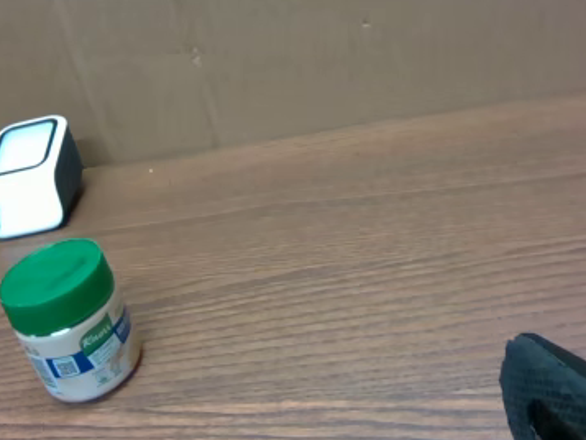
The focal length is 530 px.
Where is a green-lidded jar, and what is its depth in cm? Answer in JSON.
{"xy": [59, 296], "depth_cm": 30.2}
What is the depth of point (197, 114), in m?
0.646
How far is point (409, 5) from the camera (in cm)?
55.4
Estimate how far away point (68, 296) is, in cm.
30.3
